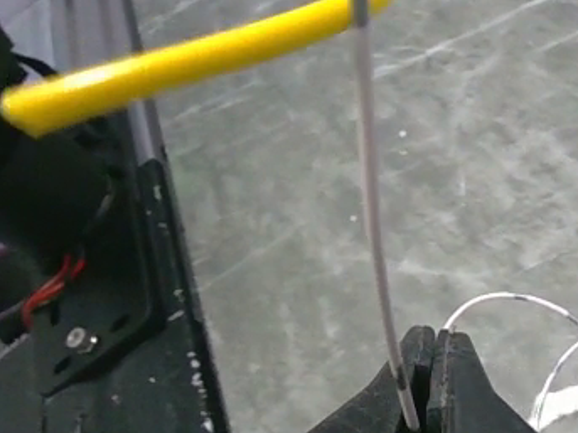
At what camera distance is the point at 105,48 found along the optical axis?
545mm

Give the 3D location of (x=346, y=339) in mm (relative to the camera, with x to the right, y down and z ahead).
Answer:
(23, 48, 284)

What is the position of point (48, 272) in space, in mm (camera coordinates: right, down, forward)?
(-119, 29, 412)

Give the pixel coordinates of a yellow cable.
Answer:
[231, 42]

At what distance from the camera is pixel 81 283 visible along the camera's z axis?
1.282 ft

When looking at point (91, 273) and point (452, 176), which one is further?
point (91, 273)

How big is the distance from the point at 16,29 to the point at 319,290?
0.441 metres

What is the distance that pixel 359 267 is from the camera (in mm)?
300

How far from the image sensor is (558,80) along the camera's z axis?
286mm

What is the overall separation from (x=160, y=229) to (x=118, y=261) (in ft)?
0.085

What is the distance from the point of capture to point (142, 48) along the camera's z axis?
0.516 m

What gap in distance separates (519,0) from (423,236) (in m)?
0.124

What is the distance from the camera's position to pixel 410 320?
27.0 cm

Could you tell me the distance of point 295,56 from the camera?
0.407 meters

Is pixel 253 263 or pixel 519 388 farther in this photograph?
pixel 253 263

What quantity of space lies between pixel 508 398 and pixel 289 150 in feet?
0.591

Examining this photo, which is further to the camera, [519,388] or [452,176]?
[452,176]

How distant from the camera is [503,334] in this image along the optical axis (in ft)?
0.793
